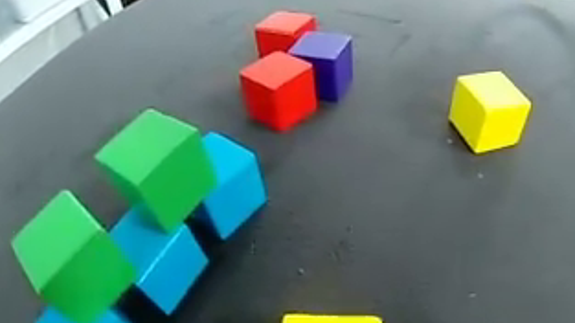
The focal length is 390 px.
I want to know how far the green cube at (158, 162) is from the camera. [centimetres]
11.8 cm
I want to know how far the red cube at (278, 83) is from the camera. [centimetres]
19.0 cm
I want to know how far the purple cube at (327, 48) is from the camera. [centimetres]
20.8 cm
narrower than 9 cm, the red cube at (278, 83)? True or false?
true
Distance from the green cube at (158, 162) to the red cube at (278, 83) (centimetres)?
9.2 cm
